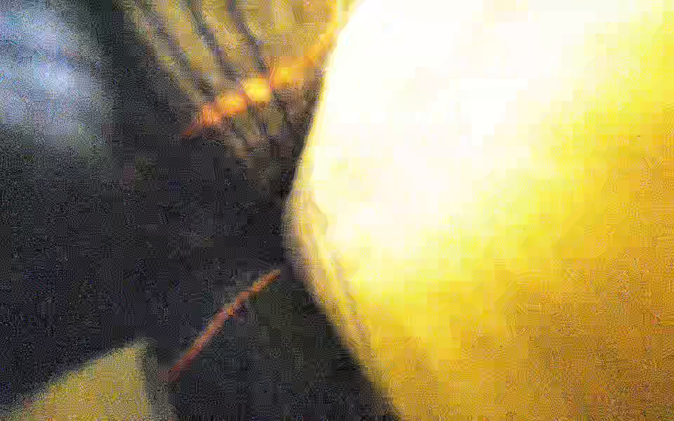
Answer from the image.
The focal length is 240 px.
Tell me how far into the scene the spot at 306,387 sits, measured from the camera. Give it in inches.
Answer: 1.9 in
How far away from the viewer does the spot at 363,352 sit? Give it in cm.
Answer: 3.0 cm
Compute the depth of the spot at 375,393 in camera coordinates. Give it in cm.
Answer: 5.0 cm
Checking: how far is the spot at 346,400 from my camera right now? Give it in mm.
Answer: 49 mm
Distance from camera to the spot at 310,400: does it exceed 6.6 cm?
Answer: nope
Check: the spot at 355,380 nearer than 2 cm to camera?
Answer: nope
